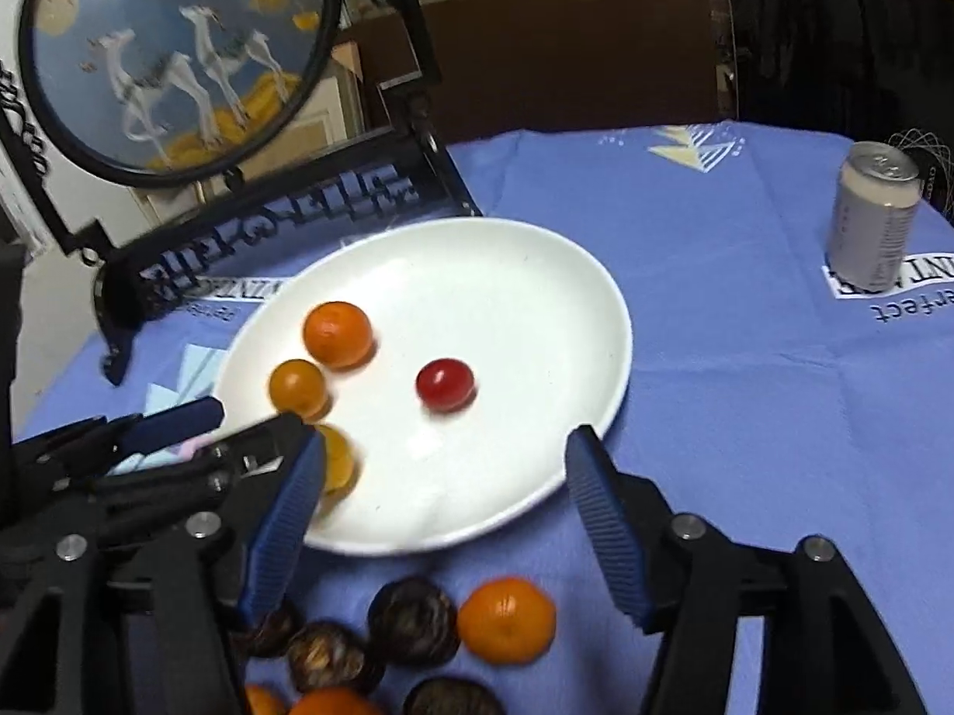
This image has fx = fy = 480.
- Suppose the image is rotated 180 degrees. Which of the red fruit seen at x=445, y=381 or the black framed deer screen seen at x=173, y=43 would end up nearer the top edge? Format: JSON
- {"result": "the red fruit"}
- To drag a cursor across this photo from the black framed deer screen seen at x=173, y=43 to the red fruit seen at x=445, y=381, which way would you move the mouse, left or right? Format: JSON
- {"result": "right"}
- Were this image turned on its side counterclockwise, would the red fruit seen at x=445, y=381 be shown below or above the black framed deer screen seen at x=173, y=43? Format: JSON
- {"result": "above"}
